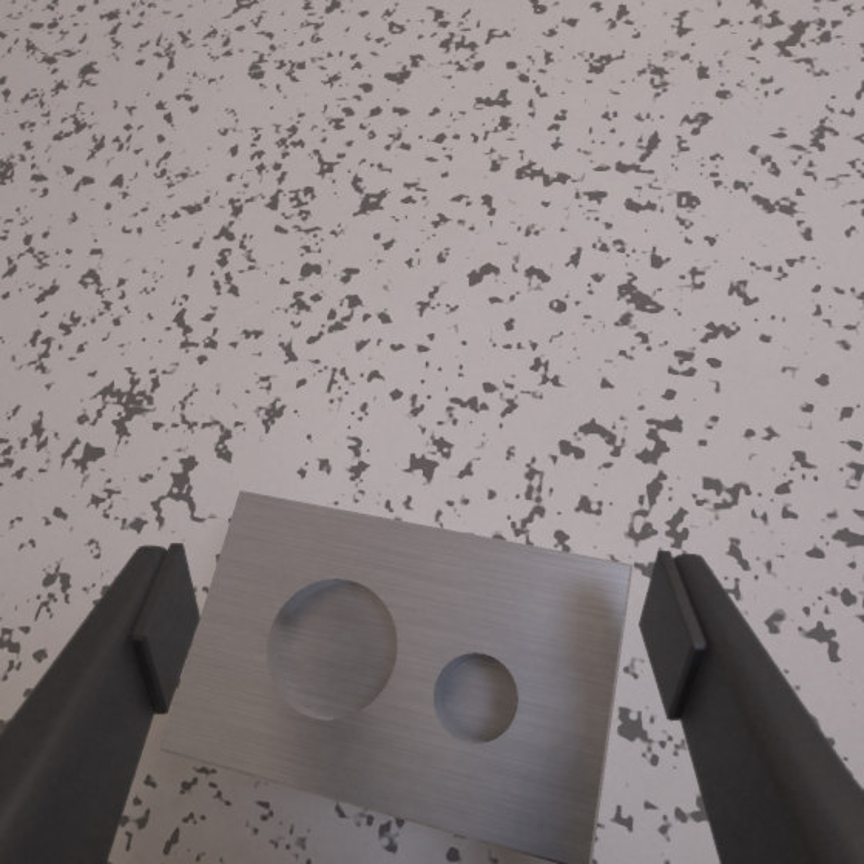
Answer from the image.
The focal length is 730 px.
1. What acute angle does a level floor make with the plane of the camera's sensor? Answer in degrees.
22
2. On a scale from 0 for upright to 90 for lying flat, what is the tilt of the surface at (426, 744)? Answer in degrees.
90
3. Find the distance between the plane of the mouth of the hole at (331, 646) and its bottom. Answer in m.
0.007
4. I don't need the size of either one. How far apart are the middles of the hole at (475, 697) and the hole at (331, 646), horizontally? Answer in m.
0.028
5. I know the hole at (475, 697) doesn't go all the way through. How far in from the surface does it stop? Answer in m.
0.014
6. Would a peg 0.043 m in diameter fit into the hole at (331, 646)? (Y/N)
N.
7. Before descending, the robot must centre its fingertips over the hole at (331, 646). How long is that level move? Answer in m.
0.023
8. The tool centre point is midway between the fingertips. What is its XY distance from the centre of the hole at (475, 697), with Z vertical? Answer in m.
0.016
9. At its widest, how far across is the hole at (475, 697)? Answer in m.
0.015
